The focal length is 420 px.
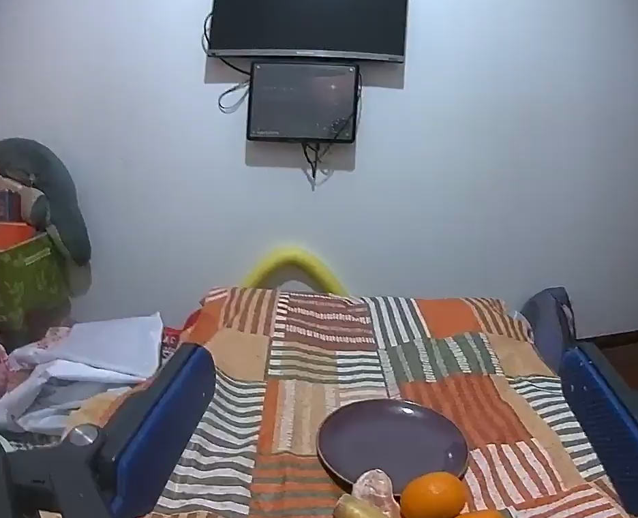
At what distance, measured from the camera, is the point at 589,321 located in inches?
69.72

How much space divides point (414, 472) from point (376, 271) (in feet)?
4.03

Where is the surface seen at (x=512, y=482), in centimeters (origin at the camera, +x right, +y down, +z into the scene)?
(22.6, 28.5, 42.9)

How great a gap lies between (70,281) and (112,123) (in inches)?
28.16

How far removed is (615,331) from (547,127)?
3.879ft

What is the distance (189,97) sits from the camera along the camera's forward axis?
1.47 meters

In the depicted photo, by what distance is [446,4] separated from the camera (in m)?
1.38

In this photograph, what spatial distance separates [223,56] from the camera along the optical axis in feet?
4.51

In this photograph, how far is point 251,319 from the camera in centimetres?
80.3

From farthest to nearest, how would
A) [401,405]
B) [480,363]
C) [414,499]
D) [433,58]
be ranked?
1. [433,58]
2. [480,363]
3. [401,405]
4. [414,499]

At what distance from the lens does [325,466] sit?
0.47 meters

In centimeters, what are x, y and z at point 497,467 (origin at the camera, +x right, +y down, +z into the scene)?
(21.7, 27.5, 45.7)

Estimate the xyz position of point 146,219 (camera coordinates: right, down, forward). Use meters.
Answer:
(-0.697, -0.147, 1.586)

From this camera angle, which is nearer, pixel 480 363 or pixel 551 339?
pixel 480 363

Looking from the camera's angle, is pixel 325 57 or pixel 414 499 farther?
pixel 325 57

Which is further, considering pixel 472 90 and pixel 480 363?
pixel 472 90

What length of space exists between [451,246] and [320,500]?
4.512ft

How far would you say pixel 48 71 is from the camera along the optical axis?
4.636 ft

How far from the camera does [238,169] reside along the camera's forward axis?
5.073 feet

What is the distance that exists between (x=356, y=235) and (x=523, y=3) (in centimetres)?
121.8

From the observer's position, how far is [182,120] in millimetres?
1494

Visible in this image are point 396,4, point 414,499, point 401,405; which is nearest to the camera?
point 414,499

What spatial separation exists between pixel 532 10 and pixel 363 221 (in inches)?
45.72
